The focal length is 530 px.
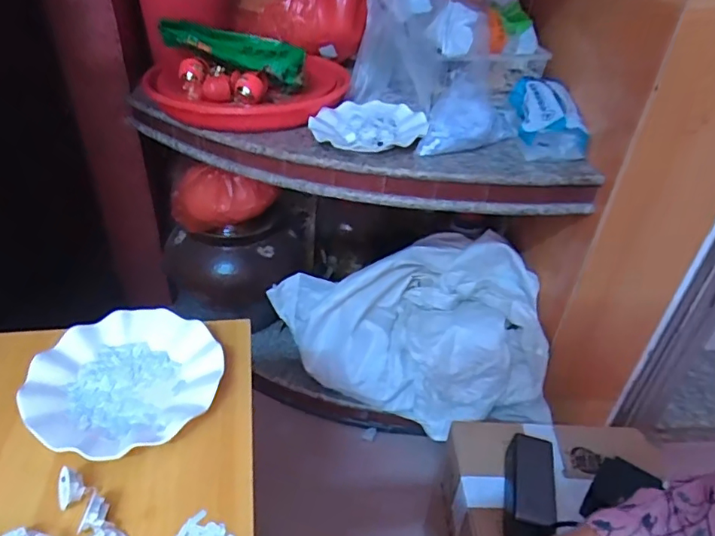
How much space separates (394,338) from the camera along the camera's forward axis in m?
1.00

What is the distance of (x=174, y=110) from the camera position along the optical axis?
35.26 inches

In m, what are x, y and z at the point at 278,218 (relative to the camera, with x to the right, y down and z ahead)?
(-0.179, -0.110, 1.182)

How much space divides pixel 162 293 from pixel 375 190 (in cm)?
64.0

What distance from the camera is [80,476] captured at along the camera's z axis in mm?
418

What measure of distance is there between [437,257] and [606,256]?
1.018 feet

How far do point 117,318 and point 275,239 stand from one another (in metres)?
0.59

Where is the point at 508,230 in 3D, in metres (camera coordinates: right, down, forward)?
(0.302, -0.074, 1.080)

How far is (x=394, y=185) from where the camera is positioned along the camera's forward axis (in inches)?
31.43

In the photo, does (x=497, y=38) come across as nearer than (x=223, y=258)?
Yes

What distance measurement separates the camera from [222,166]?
915 millimetres

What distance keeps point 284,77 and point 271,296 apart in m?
0.43

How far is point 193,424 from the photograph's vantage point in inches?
18.80

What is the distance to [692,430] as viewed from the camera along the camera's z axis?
3.722ft

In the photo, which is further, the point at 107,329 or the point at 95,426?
the point at 107,329

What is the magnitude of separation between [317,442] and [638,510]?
760 mm

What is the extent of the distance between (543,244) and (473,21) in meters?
0.45

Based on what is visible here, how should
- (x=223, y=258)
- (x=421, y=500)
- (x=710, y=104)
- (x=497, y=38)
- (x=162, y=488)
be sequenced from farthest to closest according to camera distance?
1. (x=223, y=258)
2. (x=421, y=500)
3. (x=497, y=38)
4. (x=710, y=104)
5. (x=162, y=488)

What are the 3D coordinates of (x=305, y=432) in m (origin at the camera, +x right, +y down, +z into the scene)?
(-0.108, 0.337, 1.068)

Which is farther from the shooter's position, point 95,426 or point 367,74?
point 367,74

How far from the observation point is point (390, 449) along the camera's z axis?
107.0 centimetres

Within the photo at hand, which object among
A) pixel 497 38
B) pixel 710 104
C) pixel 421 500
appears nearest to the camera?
pixel 710 104

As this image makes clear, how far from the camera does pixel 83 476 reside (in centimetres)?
43.0
